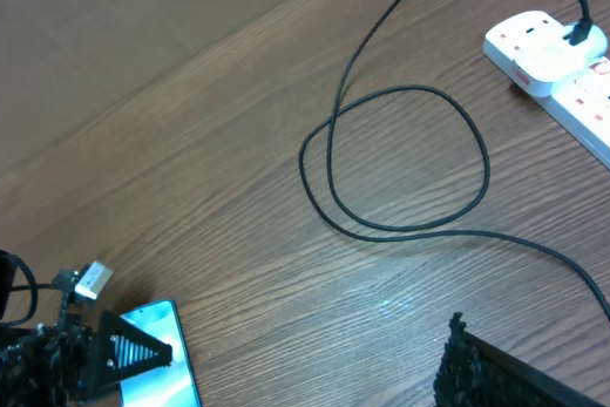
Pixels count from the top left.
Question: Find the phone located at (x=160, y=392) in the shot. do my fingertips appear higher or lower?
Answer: higher

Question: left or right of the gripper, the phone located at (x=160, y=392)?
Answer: left

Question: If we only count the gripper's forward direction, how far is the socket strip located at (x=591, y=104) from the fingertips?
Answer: 11.4 inches

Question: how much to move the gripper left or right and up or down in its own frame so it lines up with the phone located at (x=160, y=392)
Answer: left: 4.4 inches, down: 11.1 inches

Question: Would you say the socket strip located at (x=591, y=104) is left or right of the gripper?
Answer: right

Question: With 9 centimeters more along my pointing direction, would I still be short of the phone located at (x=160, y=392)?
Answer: yep

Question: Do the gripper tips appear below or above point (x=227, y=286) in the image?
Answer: below

